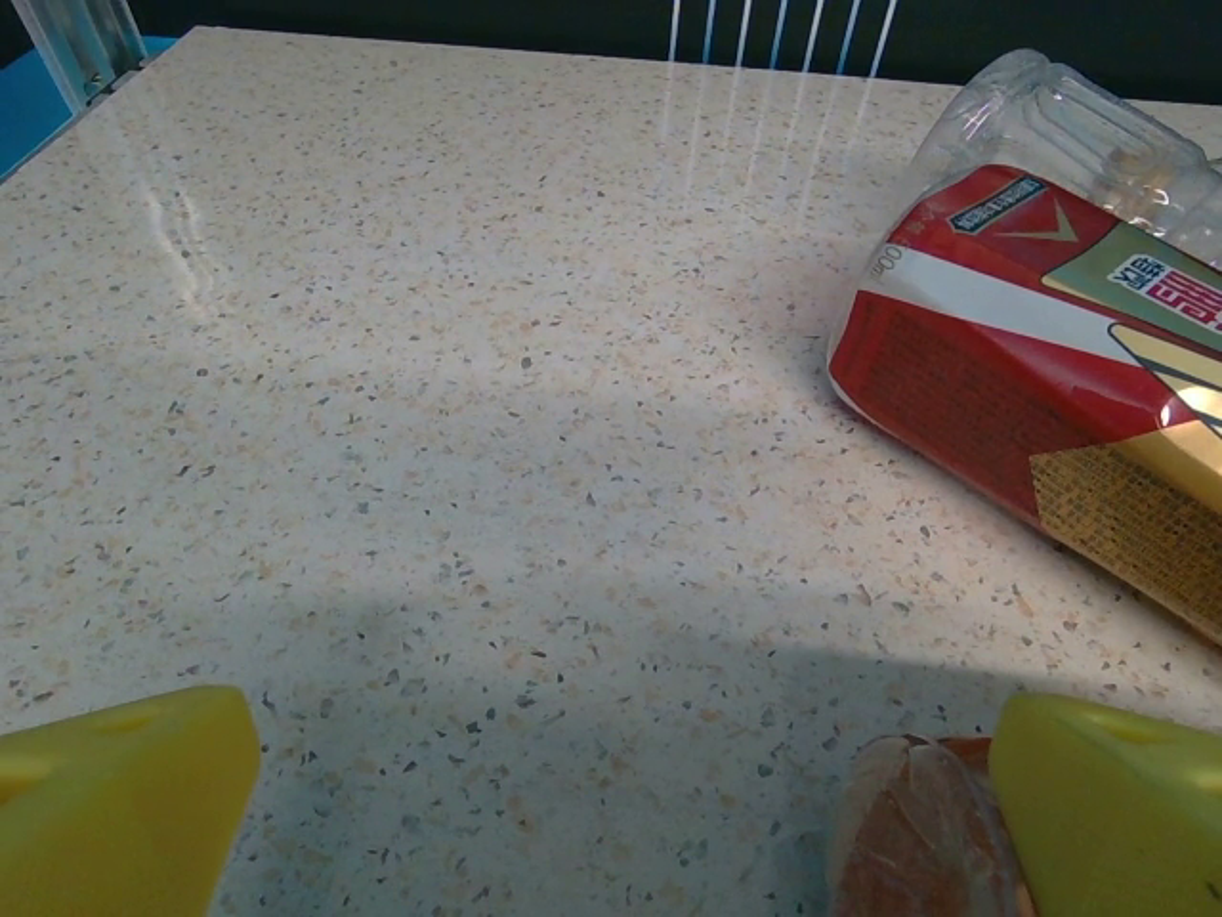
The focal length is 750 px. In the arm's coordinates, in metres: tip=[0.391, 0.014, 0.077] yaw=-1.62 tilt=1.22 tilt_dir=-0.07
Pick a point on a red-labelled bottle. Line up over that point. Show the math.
Red-labelled bottle: at (1012, 383)
Where the gripper would land: (600, 869)
Offset right in the image ≈ 0.090 m
Offset up in the image ≈ 0.091 m
Image right, in the arm's axes = (cos(yaw), sin(yaw)) = (cos(-1.62), sin(-1.62)) = (-0.049, -0.999)
Image up, in the arm's axes = (-sin(yaw), cos(yaw)) = (0.999, -0.049)
Move = offset right × image right + offset up × image up = 0.090 × (-0.049, -0.999) + 0.091 × (0.999, -0.049) = (0.086, -0.094) m
Goal = tip + move = (0.391, 0.014) + (0.086, -0.094) = (0.477, -0.080) m
Distance to move = √(0.086² + (-0.094)²) = 0.127 m
Lined up to begin with (within 0.02 m)? 0.127 ≥ 0.02, so no
